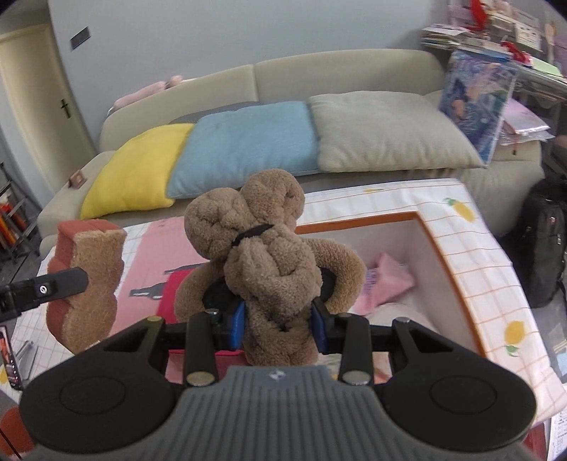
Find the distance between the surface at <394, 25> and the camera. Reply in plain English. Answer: The depth is 98.1 cm.
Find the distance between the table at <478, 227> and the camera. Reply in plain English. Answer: About 44.7 cm from the camera.
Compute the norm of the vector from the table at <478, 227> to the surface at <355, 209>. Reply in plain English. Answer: About 28.0 cm, straight-line.
